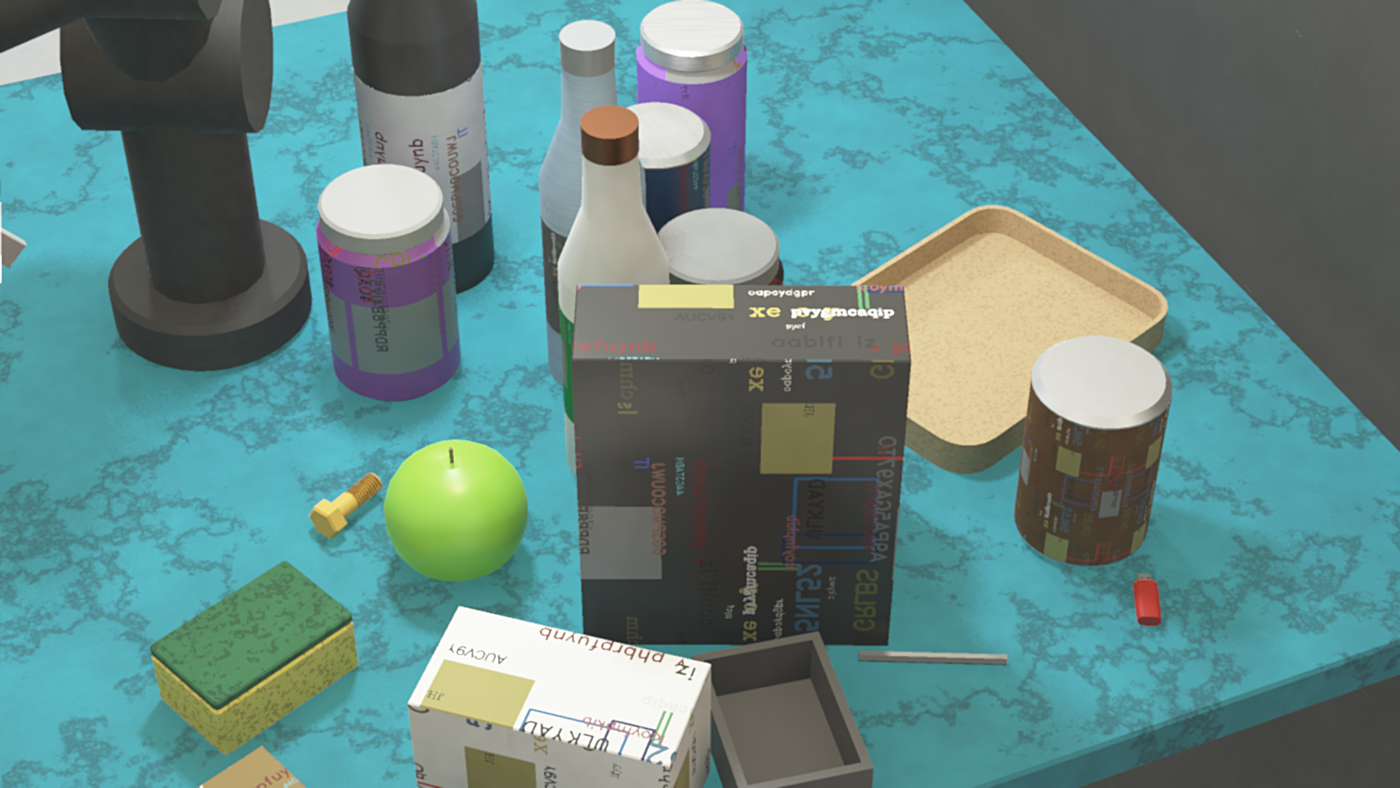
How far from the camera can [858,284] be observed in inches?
56.26

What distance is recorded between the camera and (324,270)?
133.1cm

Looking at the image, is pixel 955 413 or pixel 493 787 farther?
pixel 955 413

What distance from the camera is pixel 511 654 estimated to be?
1.120 meters

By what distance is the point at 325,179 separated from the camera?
154.8cm

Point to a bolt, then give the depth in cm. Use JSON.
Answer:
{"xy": [343, 506], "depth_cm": 129.2}

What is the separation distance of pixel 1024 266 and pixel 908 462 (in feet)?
0.652

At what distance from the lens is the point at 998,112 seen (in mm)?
1610

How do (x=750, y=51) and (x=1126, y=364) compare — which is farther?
(x=750, y=51)

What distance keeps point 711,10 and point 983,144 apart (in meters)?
0.242

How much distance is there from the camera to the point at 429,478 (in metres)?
1.228

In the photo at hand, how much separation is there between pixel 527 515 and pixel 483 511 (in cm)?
4.0

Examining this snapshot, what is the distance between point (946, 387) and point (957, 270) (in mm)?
114

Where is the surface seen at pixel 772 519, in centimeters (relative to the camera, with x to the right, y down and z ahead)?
(3.6, 6.3, 117.1)

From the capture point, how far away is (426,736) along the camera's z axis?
3.637 ft

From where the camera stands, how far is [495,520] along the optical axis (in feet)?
4.031

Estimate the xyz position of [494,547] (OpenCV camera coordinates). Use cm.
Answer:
(-10.9, 8.1, 123.3)
